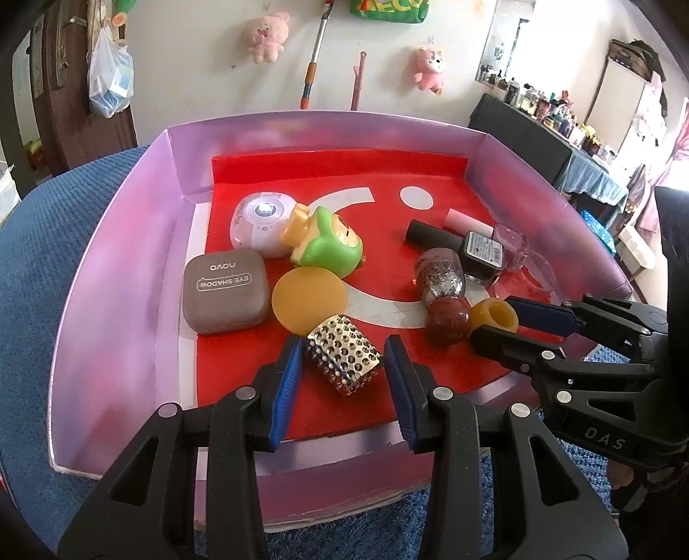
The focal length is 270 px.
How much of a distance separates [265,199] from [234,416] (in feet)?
0.455

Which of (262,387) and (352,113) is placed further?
(352,113)

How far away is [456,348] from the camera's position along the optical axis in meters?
0.143

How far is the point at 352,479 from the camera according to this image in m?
0.091

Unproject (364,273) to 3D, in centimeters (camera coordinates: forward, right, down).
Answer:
(17.1, 1.4, -0.1)

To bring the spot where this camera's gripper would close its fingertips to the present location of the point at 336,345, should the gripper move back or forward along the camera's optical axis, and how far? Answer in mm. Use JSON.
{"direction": "back", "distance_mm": 19}

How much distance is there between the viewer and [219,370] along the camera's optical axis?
11.6 centimetres

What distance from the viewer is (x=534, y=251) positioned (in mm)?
205

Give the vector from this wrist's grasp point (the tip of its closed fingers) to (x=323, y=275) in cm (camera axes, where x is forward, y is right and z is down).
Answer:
(0.5, -0.9, -3.5)

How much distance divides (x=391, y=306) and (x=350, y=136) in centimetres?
14.9

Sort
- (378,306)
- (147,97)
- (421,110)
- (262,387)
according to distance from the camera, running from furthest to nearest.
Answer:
1. (421,110)
2. (147,97)
3. (378,306)
4. (262,387)

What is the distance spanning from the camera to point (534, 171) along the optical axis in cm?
18.7

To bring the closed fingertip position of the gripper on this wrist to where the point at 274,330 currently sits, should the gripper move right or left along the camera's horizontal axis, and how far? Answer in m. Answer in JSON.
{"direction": "left", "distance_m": 0.035}

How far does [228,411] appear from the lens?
0.066m

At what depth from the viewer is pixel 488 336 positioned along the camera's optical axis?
127 millimetres

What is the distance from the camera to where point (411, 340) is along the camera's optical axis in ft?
0.471

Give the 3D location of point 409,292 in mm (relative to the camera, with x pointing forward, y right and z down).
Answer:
(166, 43, 11)

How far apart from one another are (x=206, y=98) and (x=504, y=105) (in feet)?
4.830

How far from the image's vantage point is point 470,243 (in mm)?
174

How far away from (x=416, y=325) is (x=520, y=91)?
165.6 cm

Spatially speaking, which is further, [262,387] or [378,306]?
[378,306]

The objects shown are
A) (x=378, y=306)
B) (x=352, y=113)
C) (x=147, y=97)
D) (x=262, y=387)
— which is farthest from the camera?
(x=147, y=97)

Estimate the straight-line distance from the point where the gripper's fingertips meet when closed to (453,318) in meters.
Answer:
0.061

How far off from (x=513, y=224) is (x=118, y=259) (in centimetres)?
31.3

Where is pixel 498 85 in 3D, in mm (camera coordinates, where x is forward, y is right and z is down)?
(1022, 886, -1077)

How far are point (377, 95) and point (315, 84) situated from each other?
30.7cm

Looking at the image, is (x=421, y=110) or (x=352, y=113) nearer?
(x=352, y=113)
